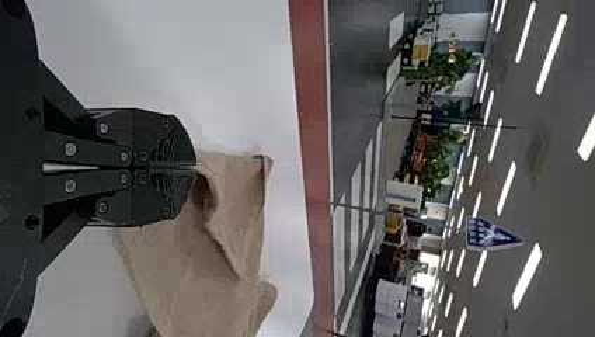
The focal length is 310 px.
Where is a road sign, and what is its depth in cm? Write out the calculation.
Position in the image: (491, 233)
Opposite edges: (466, 233), (512, 233)
Span in the image = 512 − 466 = 46 px
Real span ≈ 43.1 cm
Depth = focal length × real span ÷ span in the image = 310 × 43.1 ÷ 46 = 290.5 cm
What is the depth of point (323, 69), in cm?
302.5
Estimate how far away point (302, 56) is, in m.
2.524
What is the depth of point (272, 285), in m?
0.590
